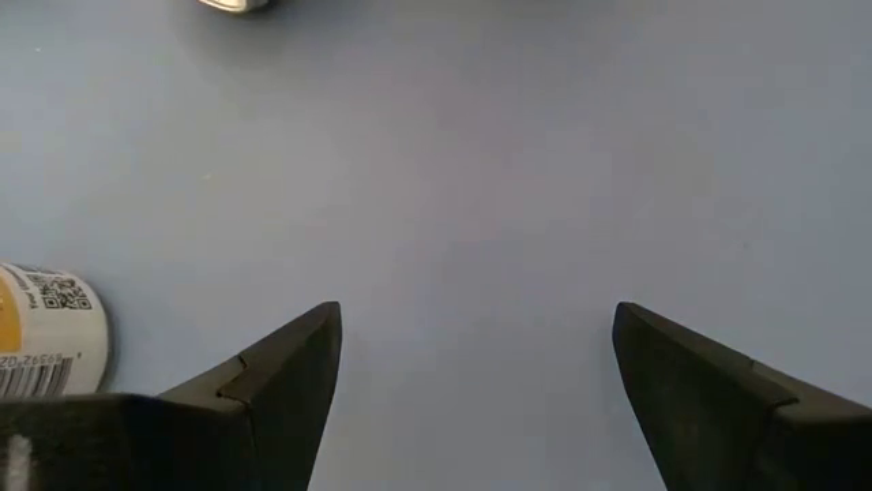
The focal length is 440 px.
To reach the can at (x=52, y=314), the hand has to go left.
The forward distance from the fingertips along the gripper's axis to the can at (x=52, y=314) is 0.018 metres.
